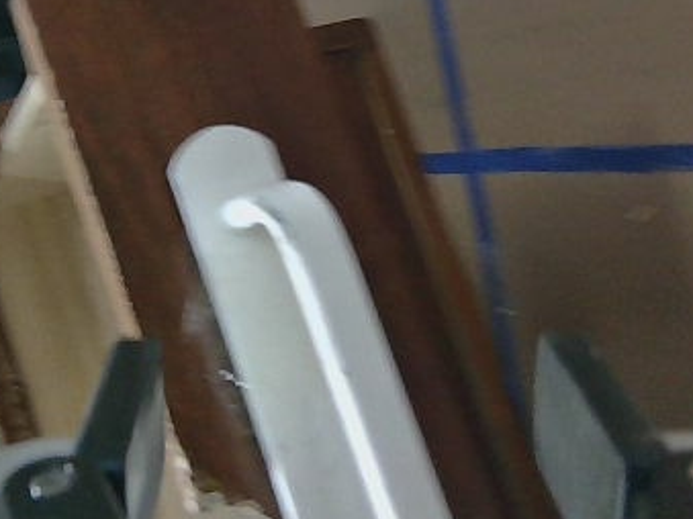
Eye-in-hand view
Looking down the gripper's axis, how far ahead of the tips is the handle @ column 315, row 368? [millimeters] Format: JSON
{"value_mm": 54}
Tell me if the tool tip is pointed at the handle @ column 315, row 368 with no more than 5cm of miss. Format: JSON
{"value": true}
